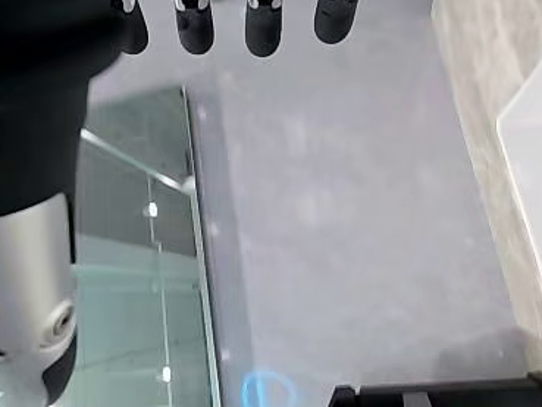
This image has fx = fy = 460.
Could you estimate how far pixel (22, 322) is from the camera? The camera is 0.077 meters from pixel (22, 322).
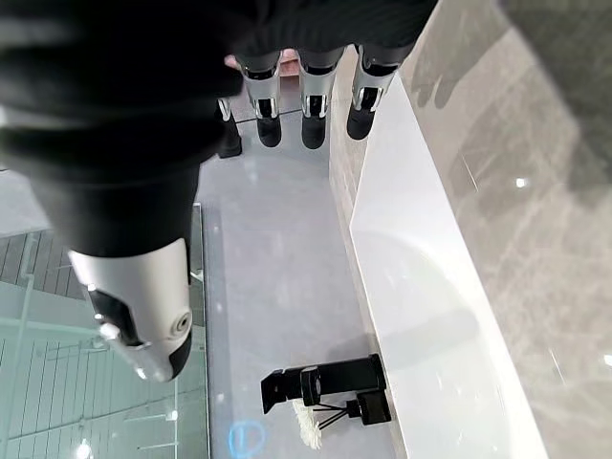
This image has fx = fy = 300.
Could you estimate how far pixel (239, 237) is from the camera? The camera is 0.704 meters from pixel (239, 237).
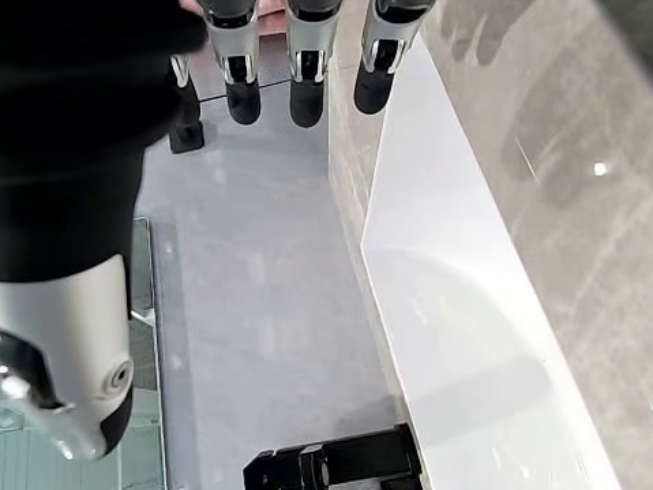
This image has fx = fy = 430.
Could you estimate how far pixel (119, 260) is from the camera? The camera is 0.071 meters from pixel (119, 260).
